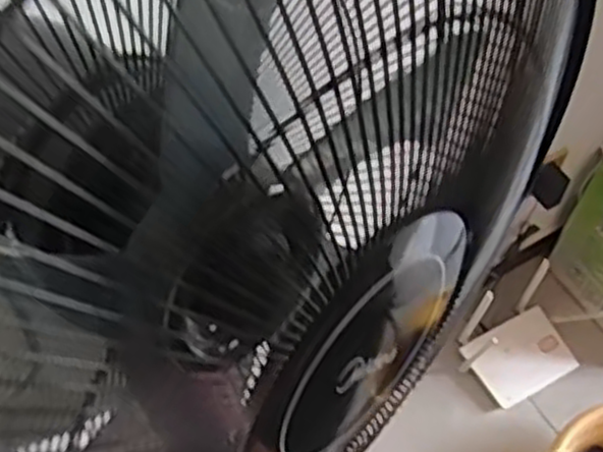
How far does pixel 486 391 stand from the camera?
53.36 inches

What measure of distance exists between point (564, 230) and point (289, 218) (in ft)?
3.836

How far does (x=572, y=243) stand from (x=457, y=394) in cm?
34.9

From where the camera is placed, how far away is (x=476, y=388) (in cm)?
135.8

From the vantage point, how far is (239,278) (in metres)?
0.353

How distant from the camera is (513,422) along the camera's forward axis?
1328 millimetres

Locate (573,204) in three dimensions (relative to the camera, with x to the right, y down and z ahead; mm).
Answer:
(499, -39, 1436)

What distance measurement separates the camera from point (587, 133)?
4.320 feet

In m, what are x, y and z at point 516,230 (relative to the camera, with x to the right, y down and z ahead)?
(0.372, 0.009, 1.350)

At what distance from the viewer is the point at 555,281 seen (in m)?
1.496

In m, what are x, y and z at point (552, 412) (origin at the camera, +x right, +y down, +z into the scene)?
(0.437, 0.326, 1.342)

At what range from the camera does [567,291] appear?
4.866 ft

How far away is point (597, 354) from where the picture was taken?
4.675 ft

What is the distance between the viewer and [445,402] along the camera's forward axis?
134.4cm
